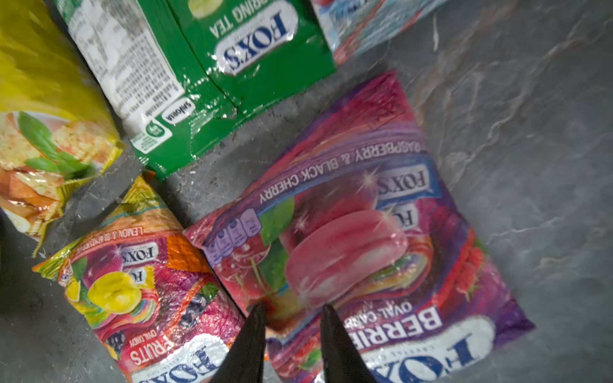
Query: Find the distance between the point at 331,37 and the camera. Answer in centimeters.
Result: 9.3 cm
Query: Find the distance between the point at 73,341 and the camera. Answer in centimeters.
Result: 23.3 cm
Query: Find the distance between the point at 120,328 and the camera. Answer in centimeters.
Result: 16.3 cm
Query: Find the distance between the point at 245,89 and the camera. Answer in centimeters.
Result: 12.1 cm
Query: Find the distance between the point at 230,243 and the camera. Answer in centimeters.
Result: 10.7 cm
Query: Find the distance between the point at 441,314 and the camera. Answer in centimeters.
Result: 9.8 cm
